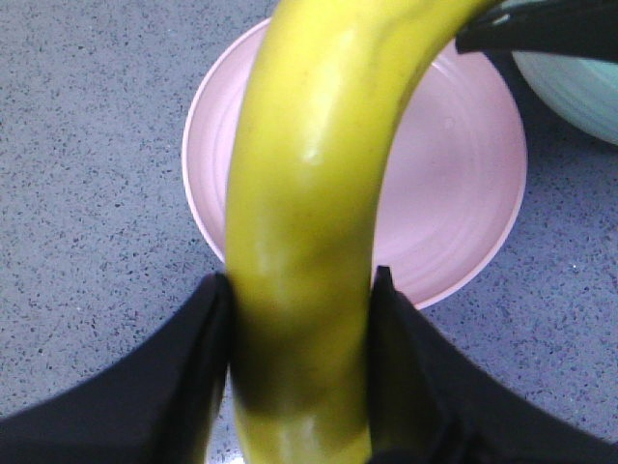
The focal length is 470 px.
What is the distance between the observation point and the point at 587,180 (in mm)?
290

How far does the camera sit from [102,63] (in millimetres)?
325

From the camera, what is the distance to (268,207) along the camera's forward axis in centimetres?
10.5

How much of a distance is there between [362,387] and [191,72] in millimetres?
261

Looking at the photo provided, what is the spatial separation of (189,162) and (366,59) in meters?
0.191

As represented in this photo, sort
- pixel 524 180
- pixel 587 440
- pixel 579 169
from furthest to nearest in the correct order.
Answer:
pixel 579 169, pixel 524 180, pixel 587 440

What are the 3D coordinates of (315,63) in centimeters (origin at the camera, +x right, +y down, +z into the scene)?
(0.1, -3.2, 10.2)

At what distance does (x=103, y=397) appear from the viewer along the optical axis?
68 millimetres

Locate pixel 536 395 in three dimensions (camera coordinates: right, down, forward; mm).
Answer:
(123, 100, 259)

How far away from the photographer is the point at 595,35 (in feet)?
0.283

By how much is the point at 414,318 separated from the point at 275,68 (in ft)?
0.205

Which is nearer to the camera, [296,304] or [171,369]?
[171,369]

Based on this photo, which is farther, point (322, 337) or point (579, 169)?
point (579, 169)

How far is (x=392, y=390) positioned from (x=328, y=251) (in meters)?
0.032

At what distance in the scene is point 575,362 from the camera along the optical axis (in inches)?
10.36

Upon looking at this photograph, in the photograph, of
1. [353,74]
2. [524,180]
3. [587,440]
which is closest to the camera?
[587,440]

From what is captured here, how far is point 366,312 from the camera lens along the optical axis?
11.8cm

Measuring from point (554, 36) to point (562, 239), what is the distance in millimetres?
221

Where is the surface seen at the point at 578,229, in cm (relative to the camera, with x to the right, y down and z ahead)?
(15.9, 1.1, 28.2)

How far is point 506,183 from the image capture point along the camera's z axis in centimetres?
27.3

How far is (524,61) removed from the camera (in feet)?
0.842

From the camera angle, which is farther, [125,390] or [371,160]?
[371,160]
